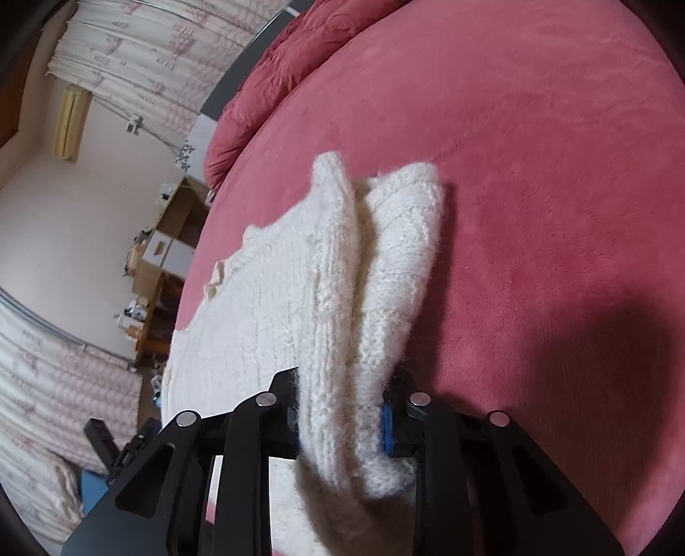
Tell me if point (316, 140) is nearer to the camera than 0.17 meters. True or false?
false

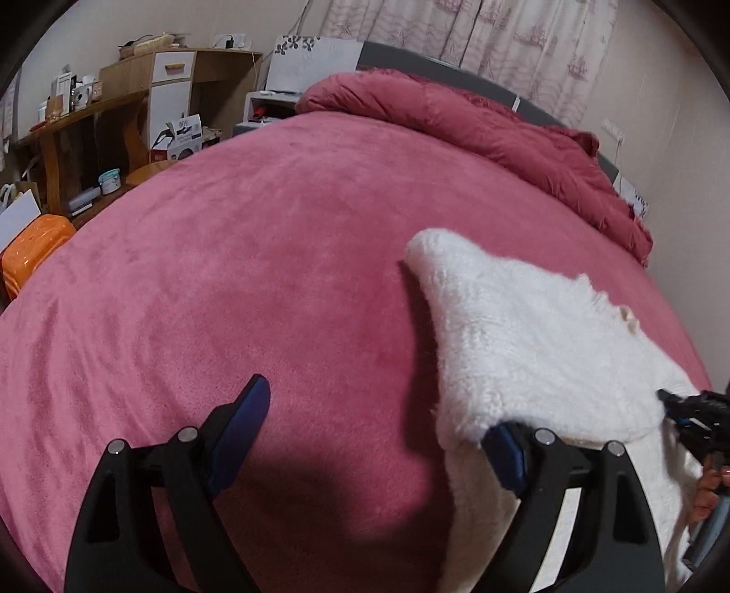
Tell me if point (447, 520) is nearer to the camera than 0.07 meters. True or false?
false

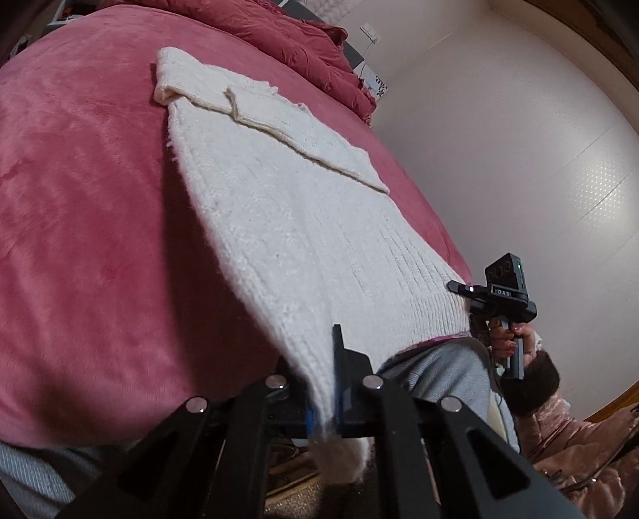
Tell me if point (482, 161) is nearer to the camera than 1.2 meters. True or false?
false

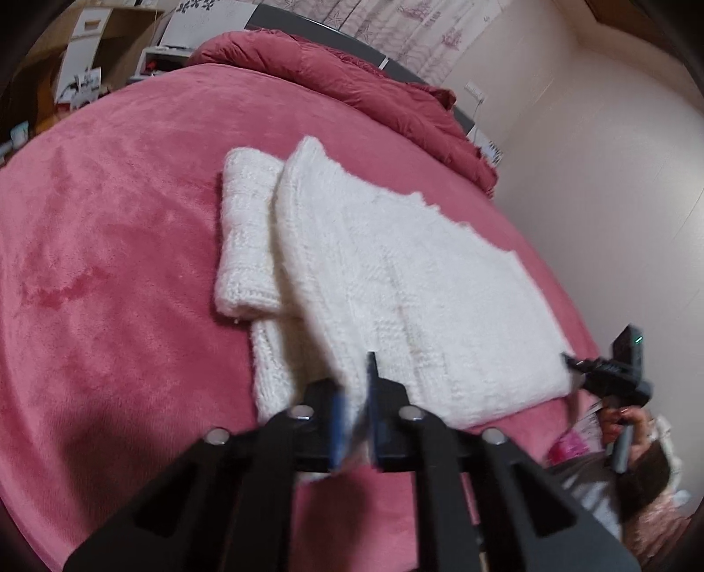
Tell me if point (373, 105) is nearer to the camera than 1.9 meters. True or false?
true

